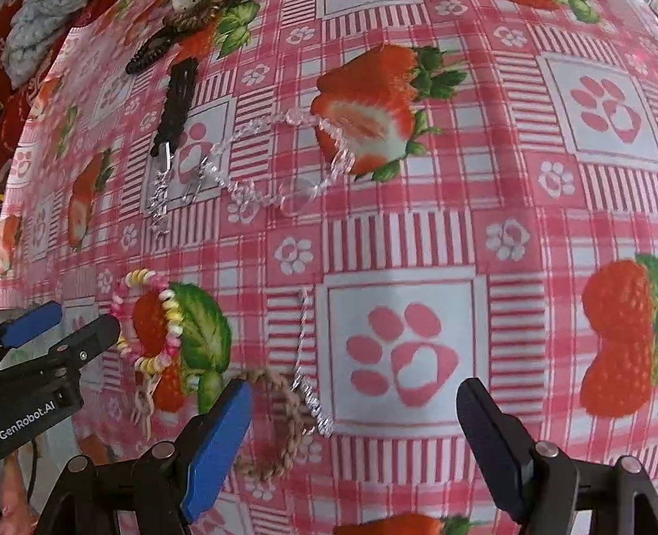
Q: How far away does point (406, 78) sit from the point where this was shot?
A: 5.8 inches.
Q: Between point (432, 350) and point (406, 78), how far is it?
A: 5.4 inches.
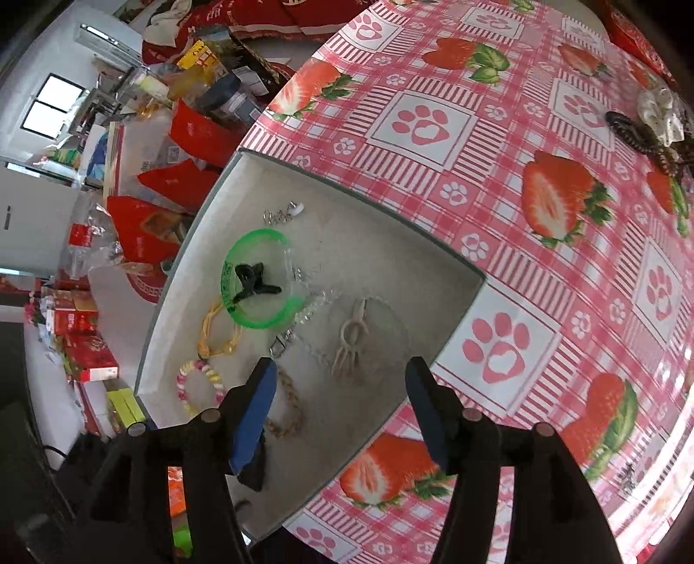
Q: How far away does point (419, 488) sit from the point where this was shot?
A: 6.2 inches.
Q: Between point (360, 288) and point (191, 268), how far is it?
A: 6.3 inches.
